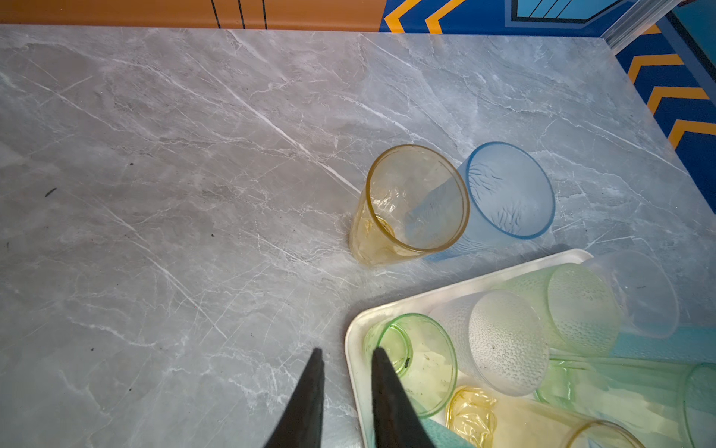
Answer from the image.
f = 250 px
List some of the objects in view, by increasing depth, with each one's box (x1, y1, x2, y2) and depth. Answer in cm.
1. clear plastic cup: [430, 291, 549, 396], 20.8 cm
2. green plastic cup: [494, 263, 620, 356], 22.9 cm
3. green plastic cup: [363, 313, 458, 418], 26.3 cm
4. white tray: [345, 249, 593, 448], 26.9 cm

